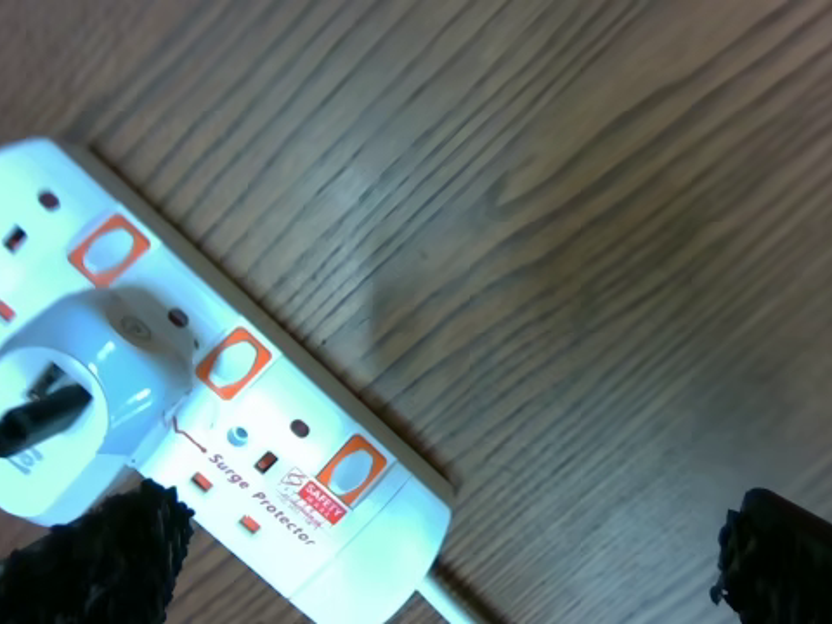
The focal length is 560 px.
[request] how far from the white socket strip are the gripper tips right now
[reply] 11.5 centimetres
